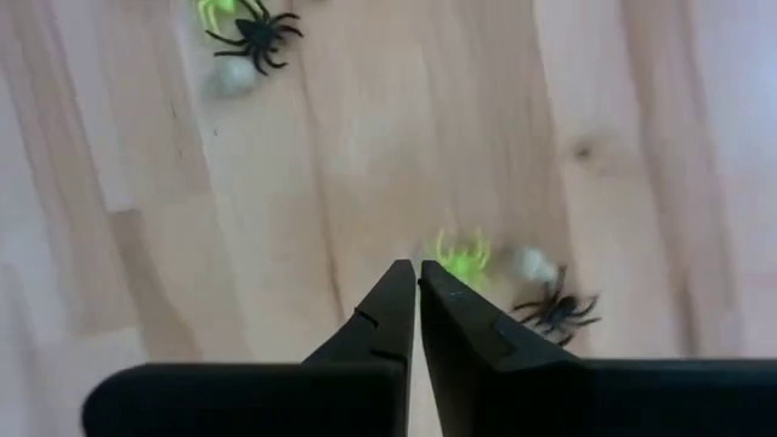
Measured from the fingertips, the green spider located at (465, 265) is 0.049 m away.
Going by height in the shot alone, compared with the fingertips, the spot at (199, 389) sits lower.
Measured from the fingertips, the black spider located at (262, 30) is 0.110 m away.
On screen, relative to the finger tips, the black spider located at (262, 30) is higher.
